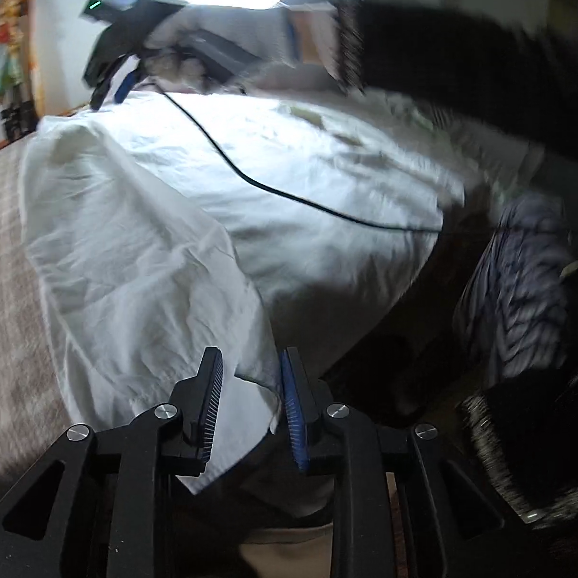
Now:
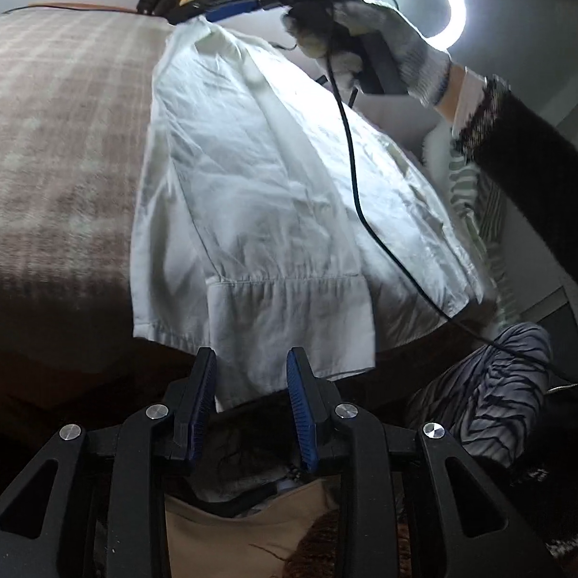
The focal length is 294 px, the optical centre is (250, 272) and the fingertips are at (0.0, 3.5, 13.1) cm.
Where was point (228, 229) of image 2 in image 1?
[124, 351]
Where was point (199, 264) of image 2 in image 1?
[117, 394]
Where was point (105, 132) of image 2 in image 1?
[16, 312]
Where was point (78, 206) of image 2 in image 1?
[25, 393]
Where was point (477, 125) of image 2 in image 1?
[346, 54]
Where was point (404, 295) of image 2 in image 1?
[354, 275]
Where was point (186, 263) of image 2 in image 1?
[109, 399]
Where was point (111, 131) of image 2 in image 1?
[19, 307]
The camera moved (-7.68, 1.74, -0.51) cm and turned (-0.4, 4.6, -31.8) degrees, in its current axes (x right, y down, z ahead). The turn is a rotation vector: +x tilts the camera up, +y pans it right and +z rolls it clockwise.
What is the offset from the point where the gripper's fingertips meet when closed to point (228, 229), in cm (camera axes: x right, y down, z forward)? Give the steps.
Match in image 1: (124, 351)
Lens distortion: too large to triangulate
Depth ~ 14.4 cm
Right of the camera = (x - centre x) * depth / focal length = (228 - 250) * 14.4 / 294 = -1.1 cm
Down from the camera = (y - centre y) * depth / focal length = (229 - 272) * 14.4 / 294 = -2.1 cm
Offset = (right, down, depth) - fingertips = (-1.1, -2.1, 14.4) - (0.0, 3.5, 13.1) = (-1.1, -5.6, 1.3) cm
Is that point where the fingertips would close? no
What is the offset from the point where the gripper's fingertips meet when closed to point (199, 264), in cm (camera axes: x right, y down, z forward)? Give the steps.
Match in image 1: (117, 394)
Lens distortion: too large to triangulate
Depth ~ 12.5 cm
Right of the camera = (x - centre x) * depth / focal length = (199 - 250) * 12.5 / 294 = -2.2 cm
Down from the camera = (y - centre y) * depth / focal length = (264 - 272) * 12.5 / 294 = -0.3 cm
Offset = (right, down, depth) - fingertips = (-2.2, -0.3, 12.5) - (0.0, 3.5, 13.1) = (-2.2, -3.8, -0.6) cm
Is that point where the fingertips would close? no
